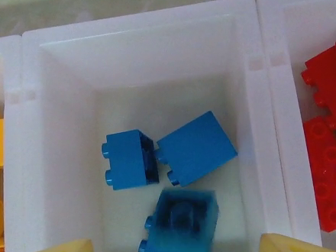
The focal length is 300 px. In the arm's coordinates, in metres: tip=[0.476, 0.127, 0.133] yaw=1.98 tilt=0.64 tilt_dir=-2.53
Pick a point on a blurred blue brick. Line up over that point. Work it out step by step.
Blurred blue brick: pixel (179, 233)
Going straight down, the gripper lands at: (198, 221)
Error right in the image: about -0.012 m
Error up in the image: about -0.008 m
Image right, in the arm's axes = (cos(yaw), sin(yaw)) = (cos(1.98), sin(1.98)) = (-0.398, 0.917)
Image up, in the arm's axes = (-sin(yaw), cos(yaw)) = (-0.917, -0.398)
Move = error right * image right + error up * image up = -0.012 * (-0.398, 0.917) + (-0.008) * (-0.917, -0.398) = (0.012, -0.008) m
Target = tip + move = (0.476, 0.127) + (0.012, -0.008) = (0.488, 0.119) m
Distance to move = sqrt(0.012^2 + (-0.008)^2) = 0.014 m
Lined up before the move (within 0.02 m)? 0.014 < 0.02, so yes
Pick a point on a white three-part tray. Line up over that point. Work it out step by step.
White three-part tray: pixel (260, 103)
Going straight down, the gripper lands at: (198, 221)
Error right in the image: about 0.034 m
Error up in the image: about 0.056 m
Image right, in the arm's axes = (cos(yaw), sin(yaw)) = (cos(1.98), sin(1.98)) = (-0.398, 0.917)
Image up, in the arm's axes = (-sin(yaw), cos(yaw)) = (-0.917, -0.398)
Move = error right * image right + error up * image up = 0.034 * (-0.398, 0.917) + 0.056 * (-0.917, -0.398) = (-0.065, 0.009) m
Target = tip + move = (0.476, 0.127) + (-0.065, 0.009) = (0.411, 0.136) m
Distance to move = sqrt((-0.065)^2 + 0.009^2) = 0.066 m
Lined up before the move (within 0.02 m)? 0.066 >= 0.02, so no
